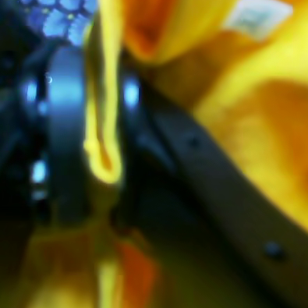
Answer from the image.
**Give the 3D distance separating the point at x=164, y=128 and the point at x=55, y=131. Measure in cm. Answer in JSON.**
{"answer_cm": 2.4}

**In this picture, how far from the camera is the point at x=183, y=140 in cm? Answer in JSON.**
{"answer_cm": 8.3}

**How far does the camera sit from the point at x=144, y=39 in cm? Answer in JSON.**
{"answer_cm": 10.5}

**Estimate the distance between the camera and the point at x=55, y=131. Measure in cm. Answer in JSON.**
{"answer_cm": 9.1}

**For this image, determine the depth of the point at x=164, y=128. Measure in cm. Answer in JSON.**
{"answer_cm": 8.6}

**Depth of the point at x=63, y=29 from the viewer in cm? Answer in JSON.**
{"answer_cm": 31.0}

